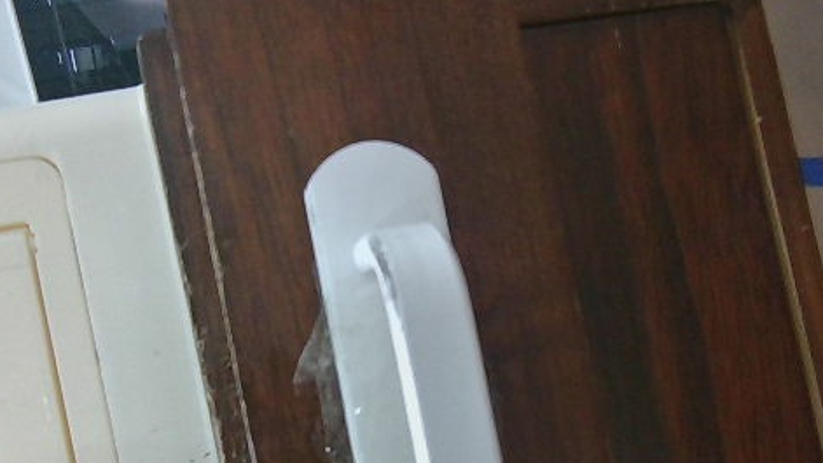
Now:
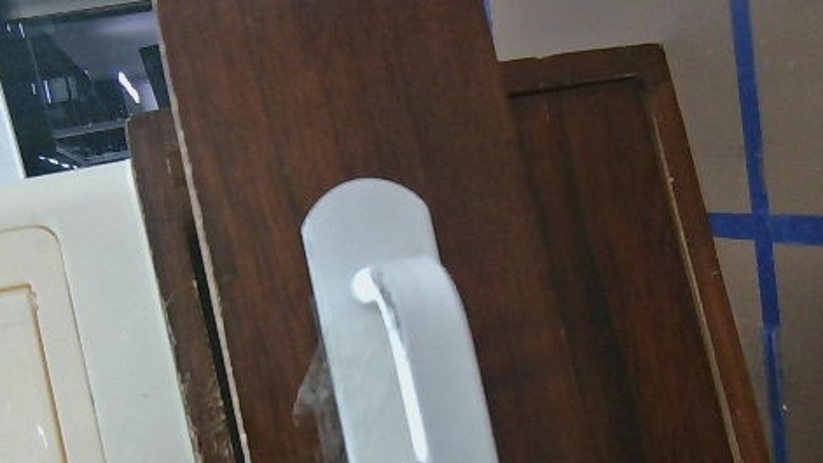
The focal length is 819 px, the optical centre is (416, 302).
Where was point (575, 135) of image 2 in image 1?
[650, 65]
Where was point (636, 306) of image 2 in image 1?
[716, 263]
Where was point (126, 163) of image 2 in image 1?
[139, 89]
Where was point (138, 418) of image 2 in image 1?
[149, 377]
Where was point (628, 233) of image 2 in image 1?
[708, 179]
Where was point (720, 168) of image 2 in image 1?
[820, 105]
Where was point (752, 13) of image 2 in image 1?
out of view
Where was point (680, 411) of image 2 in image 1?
[762, 384]
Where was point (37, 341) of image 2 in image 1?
[36, 288]
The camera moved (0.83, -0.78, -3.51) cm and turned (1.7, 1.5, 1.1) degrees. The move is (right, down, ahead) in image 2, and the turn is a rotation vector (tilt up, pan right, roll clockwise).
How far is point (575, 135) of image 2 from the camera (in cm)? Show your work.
Same point in image 1: (650, 65)
Lens distortion: small
Corrected for the turn = (650, 65) rotated by (-1.7, -1.5, -1.1) degrees = (621, 89)
Shift in x = 621 − 575 = 46 px
Pixels from centre = 621 − 416 = 205 px
Depth = (focal length × move right − pixels from centre × move ahead) / shift = (819 × 0.83 − 205 × (-3.51)) / 46 = (679.77 − (-719.55)) / 46 = 1399.32 / 46 = 30.4 cm
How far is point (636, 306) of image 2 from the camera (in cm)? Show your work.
Same point in image 1: (716, 263)
Lens distortion: small
Corrected for the turn = (716, 263) rotated by (-1.7, -1.5, -1.1) degrees = (691, 282)
Shift in x = 691 − 636 = 55 px
Pixels from centre = 691 − 416 = 275 px
Depth = (focal length × move right − pixels from centre × move ahead) / shift = (819 × 0.83 − 275 × (-3.51)) / 55 = (679.77 − (-965.25)) / 55 = 1645.02 / 55 = 29.9 cm
